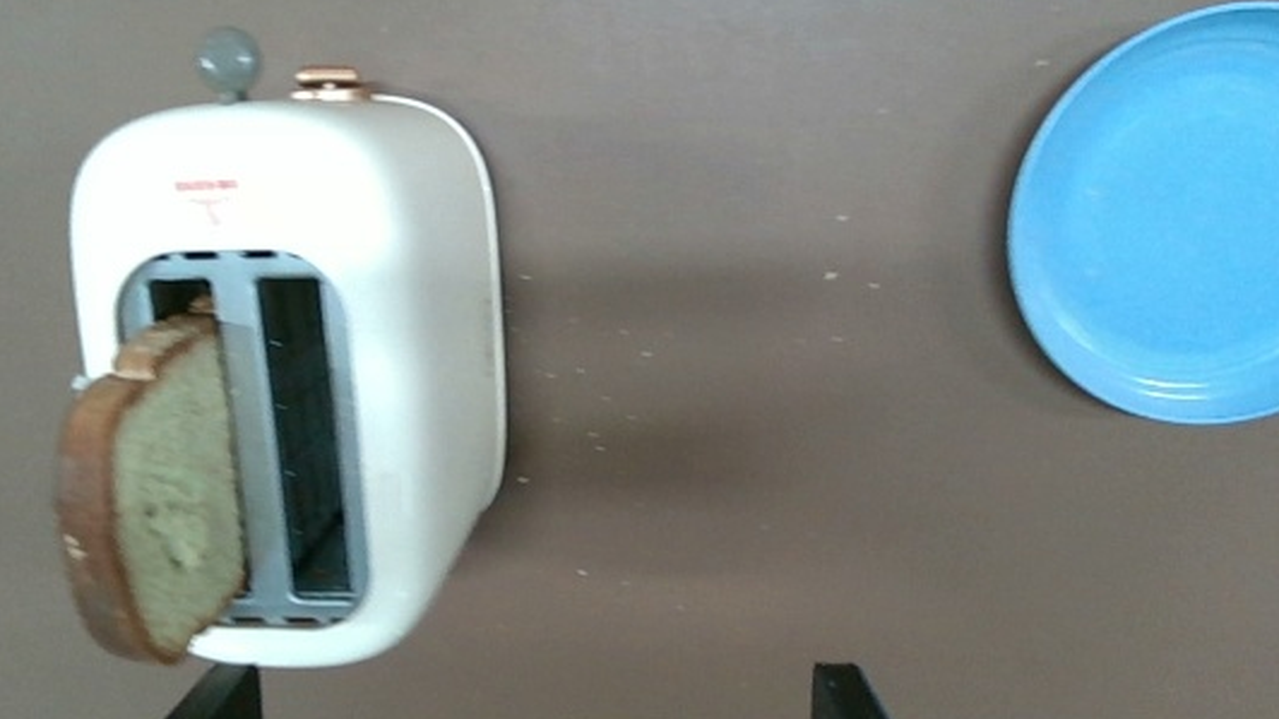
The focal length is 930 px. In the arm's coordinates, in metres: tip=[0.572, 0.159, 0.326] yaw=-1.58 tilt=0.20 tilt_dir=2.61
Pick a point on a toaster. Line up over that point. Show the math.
Toaster: pixel (328, 212)
Where the gripper would land: (641, 286)
Error right in the image: about -0.099 m
Error up in the image: about 0.061 m
Image right, in the arm's axes = (cos(yaw), sin(yaw)) = (cos(-1.58), sin(-1.58)) = (-0.009, -1.000)
Image up, in the arm's axes = (-sin(yaw), cos(yaw)) = (1.000, -0.009)
Move = error right * image right + error up * image up = -0.099 * (-0.009, -1.000) + 0.061 * (1.000, -0.009) = (0.062, 0.098) m
New position = tip + move = (0.572, 0.159) + (0.062, 0.098) = (0.634, 0.257) m
Length of the move = sqrt(0.062^2 + 0.098^2) = 0.116 m
Lined up before moving (within 0.02 m)? 0.116 >= 0.02, so no
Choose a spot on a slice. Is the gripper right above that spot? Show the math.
Slice: pixel (150, 513)
Where the gripper would land: (641, 286)
Error right in the image: about -0.147 m
Error up in the image: about -0.028 m
Image right, in the arm's axes = (cos(yaw), sin(yaw)) = (cos(-1.58), sin(-1.58)) = (-0.009, -1.000)
Image up, in the arm's axes = (-sin(yaw), cos(yaw)) = (1.000, -0.009)
Move = error right * image right + error up * image up = -0.147 * (-0.009, -1.000) + (-0.028) * (1.000, -0.009) = (-0.027, 0.147) m
New position = tip + move = (0.572, 0.159) + (-0.027, 0.147) = (0.545, 0.306) m
Length of the move = sqrt((-0.027)^2 + 0.147^2) = 0.149 m
Lined up (within 0.02 m)? 0.149 >= 0.02, so no
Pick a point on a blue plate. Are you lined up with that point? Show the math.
Blue plate: pixel (1186, 193)
Where the gripper would land: (641, 286)
Error right in the image: about 0.264 m
Error up in the image: about 0.047 m
Image right, in the arm's axes = (cos(yaw), sin(yaw)) = (cos(-1.58), sin(-1.58)) = (-0.009, -1.000)
Image up, in the arm's axes = (-sin(yaw), cos(yaw)) = (1.000, -0.009)
Move = error right * image right + error up * image up = 0.264 * (-0.009, -1.000) + 0.047 * (1.000, -0.009) = (0.045, -0.264) m
New position = tip + move = (0.572, 0.159) + (0.045, -0.264) = (0.617, -0.105) m
Length of the move = sqrt(0.045^2 + (-0.264)^2) = 0.268 m
Lined up (within 0.02 m)? 0.268 >= 0.02, so no
